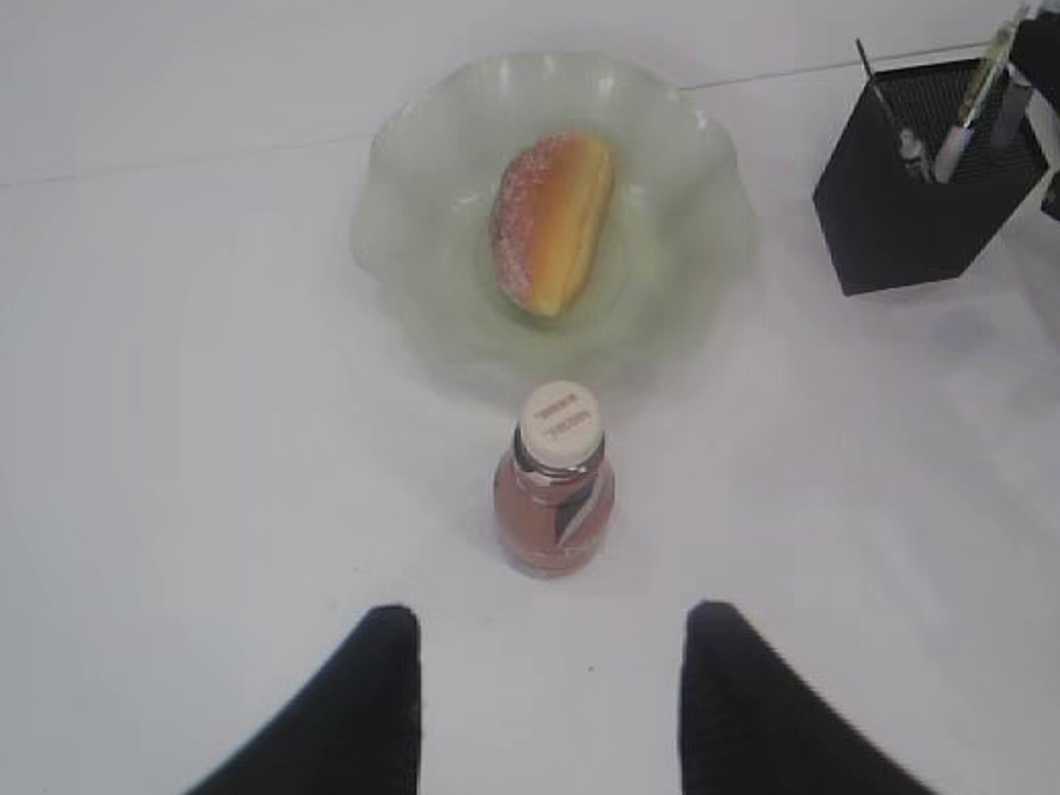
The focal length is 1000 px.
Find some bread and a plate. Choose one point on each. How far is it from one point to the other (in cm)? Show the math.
Bread: at (554, 199), depth ≈ 53.8 cm
Plate: at (677, 231), depth ≈ 58.4 cm
Difference across the image ≈ 7.3 cm
Depth difference = 58.4 − 53.8 = 4.6 cm
Straight-line distance = √(difference across the image² + depth difference²) = √(7.3² + 4.6²) = 8.6 cm
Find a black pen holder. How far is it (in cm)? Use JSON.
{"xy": [897, 229], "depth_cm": 52.1}
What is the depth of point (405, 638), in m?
0.110
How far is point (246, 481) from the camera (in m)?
0.542
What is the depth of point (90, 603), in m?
0.517
